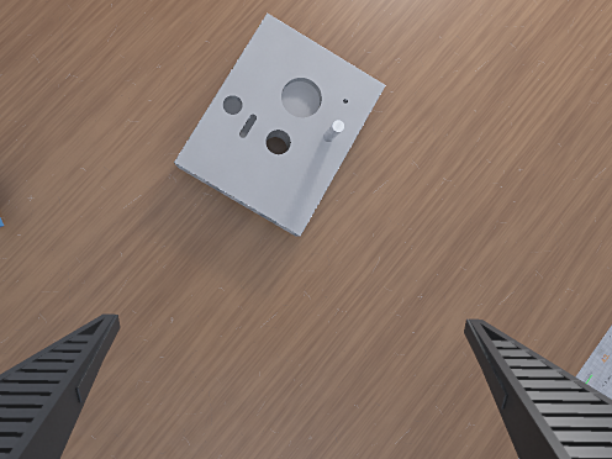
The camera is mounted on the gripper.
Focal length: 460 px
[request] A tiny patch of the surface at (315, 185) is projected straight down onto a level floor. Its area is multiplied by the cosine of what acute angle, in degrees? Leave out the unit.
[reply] 0
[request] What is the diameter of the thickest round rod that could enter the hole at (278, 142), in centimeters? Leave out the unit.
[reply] 2
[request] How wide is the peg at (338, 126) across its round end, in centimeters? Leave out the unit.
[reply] 1
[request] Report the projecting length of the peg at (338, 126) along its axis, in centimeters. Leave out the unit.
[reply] 4
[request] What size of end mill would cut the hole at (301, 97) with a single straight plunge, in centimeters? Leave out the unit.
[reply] 3
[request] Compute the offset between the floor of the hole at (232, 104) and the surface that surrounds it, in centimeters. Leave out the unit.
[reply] 1
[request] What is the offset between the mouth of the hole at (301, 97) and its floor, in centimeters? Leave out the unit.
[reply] 1
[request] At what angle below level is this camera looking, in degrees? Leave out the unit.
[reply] 81
